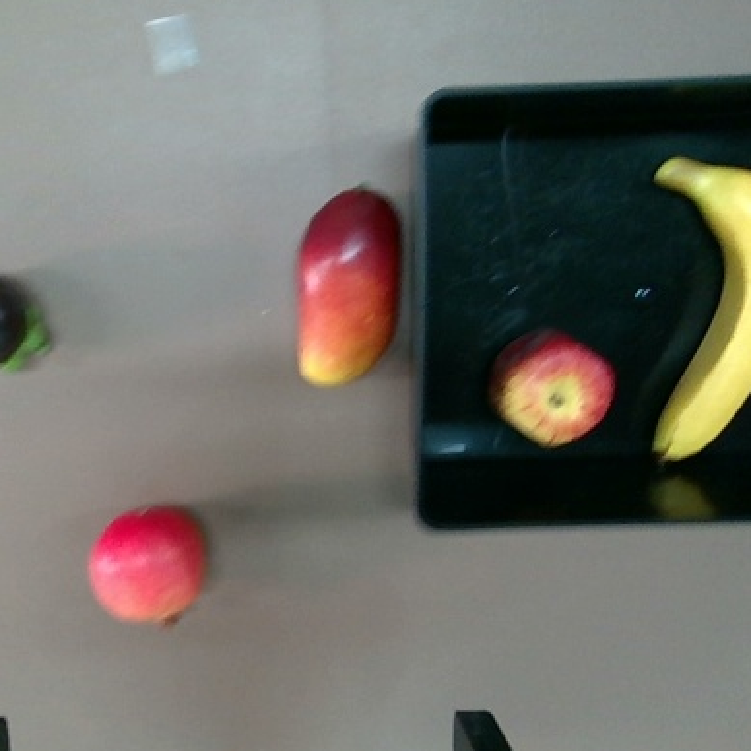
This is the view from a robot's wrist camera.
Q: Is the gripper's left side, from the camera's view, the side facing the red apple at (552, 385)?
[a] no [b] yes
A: [a]
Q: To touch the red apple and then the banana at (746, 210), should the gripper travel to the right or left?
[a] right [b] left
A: [a]
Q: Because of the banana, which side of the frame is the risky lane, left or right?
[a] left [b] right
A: [b]
